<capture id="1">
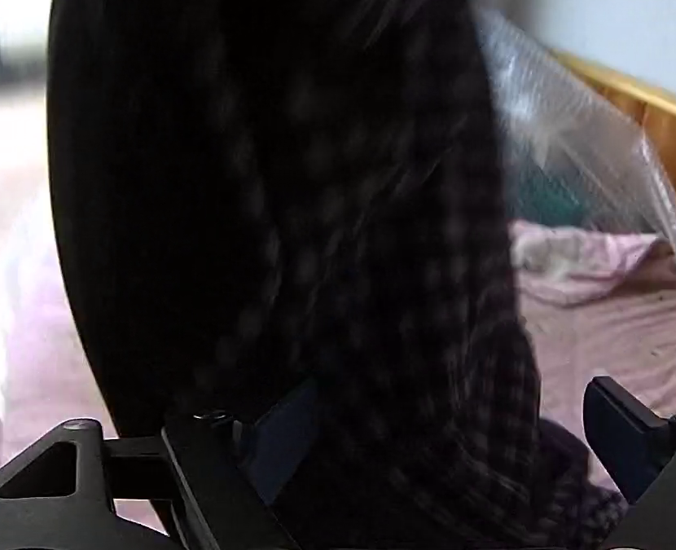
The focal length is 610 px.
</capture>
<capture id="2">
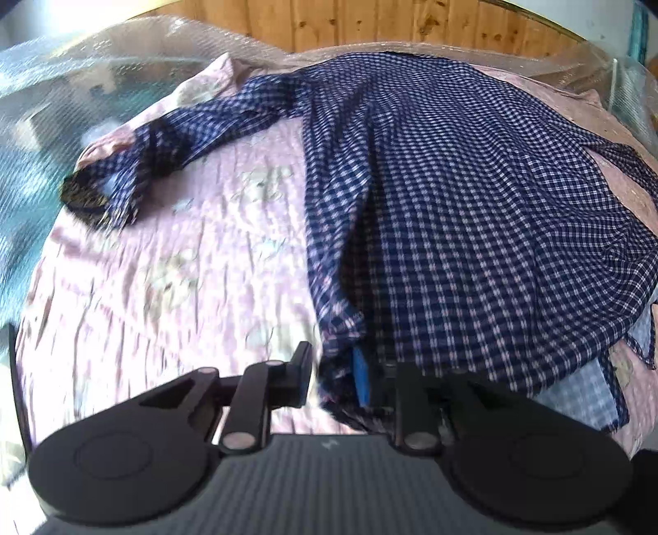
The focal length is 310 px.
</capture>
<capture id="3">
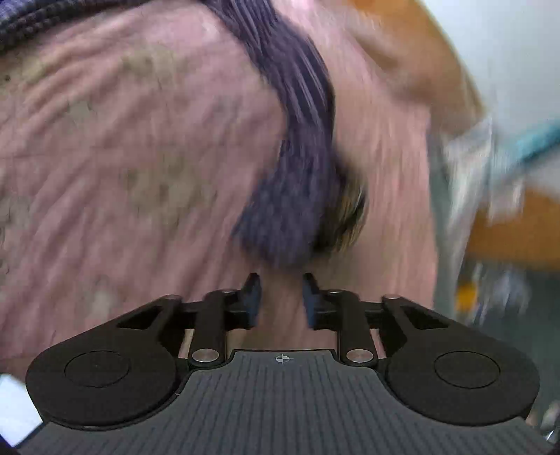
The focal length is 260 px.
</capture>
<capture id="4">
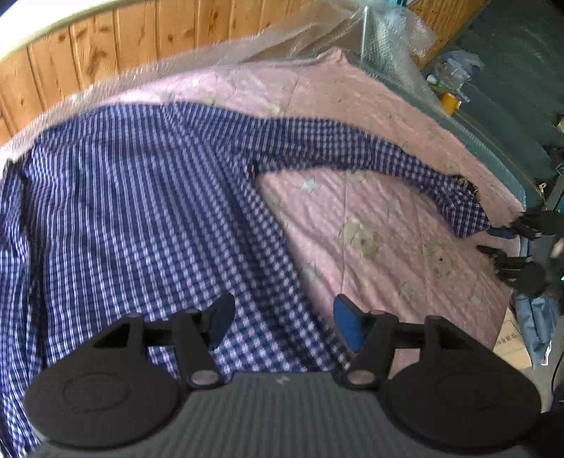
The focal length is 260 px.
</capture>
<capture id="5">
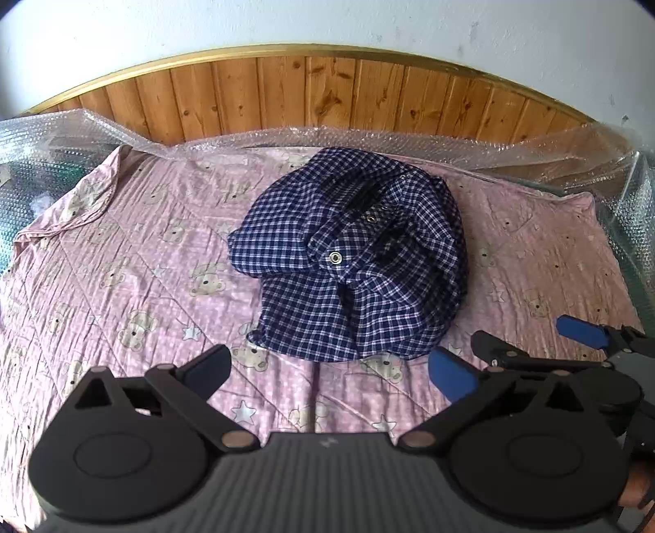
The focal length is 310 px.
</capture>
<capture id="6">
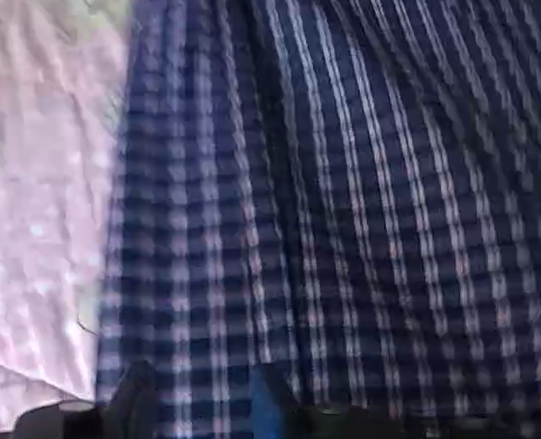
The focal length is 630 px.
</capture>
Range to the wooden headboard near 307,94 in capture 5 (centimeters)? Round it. Around 53 cm.
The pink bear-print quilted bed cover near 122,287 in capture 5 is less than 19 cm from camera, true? no
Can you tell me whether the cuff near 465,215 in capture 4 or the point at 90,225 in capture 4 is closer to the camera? Looks like the point at 90,225 in capture 4.
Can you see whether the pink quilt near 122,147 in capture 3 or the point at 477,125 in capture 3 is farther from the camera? The point at 477,125 in capture 3 lies farther out.
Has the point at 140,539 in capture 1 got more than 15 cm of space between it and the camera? no
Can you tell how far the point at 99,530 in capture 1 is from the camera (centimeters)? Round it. Roughly 7 cm.
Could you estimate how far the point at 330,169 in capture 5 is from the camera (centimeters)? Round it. The depth is 45 cm.
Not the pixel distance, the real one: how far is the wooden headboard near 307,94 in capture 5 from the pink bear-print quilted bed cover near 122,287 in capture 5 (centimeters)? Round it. 49 cm or so.
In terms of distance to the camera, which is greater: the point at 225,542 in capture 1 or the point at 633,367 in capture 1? My answer is the point at 633,367 in capture 1.
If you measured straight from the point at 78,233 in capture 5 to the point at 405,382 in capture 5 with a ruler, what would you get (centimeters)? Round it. About 66 cm apart.
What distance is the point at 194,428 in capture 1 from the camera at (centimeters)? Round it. Roughly 10 cm.
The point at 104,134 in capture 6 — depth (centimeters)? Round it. The depth is 24 cm.
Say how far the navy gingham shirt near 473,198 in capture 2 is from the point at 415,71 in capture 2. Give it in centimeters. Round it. ~37 cm
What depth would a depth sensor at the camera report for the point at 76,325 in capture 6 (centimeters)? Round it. I'd estimate 19 cm.
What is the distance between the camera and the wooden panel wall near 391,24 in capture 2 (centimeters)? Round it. I'd estimate 53 cm.
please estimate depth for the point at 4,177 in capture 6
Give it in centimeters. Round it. The point at 4,177 in capture 6 sits about 22 cm away.
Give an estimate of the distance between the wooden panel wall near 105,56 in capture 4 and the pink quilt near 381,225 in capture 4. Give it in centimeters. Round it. I get 57 cm.
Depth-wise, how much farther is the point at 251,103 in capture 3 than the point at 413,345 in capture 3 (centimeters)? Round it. Something like 21 cm.
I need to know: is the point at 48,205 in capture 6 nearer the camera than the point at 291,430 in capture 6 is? no
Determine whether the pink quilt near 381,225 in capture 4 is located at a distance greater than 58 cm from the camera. no
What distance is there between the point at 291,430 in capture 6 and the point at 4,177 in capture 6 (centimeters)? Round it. That's roughly 17 cm.
